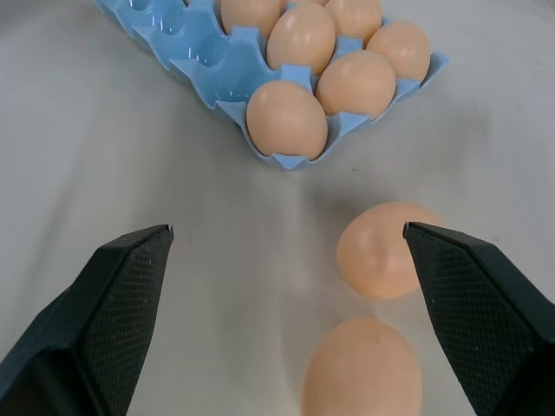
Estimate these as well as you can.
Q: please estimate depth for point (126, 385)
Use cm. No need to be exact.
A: 7 centimetres
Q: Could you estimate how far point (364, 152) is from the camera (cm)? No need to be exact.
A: 22 centimetres
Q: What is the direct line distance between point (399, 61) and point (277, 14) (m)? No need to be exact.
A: 0.09 metres
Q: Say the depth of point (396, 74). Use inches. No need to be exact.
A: 9 inches
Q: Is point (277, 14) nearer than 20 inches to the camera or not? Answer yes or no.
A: Yes
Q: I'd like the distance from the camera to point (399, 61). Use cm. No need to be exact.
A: 22 centimetres
